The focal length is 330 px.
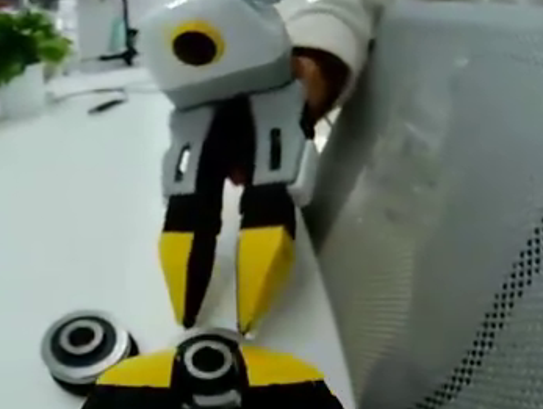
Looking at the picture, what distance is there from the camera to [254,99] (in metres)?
0.180

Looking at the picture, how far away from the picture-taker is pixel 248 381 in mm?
90

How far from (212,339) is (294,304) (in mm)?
70

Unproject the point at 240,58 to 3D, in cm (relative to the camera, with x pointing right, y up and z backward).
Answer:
(-1.4, 7.4, -15.8)

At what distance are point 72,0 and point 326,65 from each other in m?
4.514

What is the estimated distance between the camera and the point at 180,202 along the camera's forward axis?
0.557 ft

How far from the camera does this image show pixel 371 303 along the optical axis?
19.8cm

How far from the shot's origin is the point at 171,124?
193 mm

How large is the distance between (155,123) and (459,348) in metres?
0.521

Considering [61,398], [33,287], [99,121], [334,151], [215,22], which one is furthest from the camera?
[99,121]

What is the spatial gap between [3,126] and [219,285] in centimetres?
71.1

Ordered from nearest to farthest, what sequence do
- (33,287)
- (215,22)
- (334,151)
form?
(215,22)
(33,287)
(334,151)

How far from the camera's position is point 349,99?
0.906ft

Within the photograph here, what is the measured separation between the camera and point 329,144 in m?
0.291

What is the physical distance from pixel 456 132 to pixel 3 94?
0.876m

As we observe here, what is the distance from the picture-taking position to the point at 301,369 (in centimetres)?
9.6

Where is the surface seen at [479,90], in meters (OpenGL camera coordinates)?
(0.121, 0.061, -0.154)

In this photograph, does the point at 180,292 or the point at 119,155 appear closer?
the point at 180,292

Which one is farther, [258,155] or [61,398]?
[258,155]

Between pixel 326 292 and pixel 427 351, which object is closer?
pixel 427 351

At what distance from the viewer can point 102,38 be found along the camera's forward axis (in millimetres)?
3572

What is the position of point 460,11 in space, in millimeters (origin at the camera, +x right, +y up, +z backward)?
(133, 122, -168)
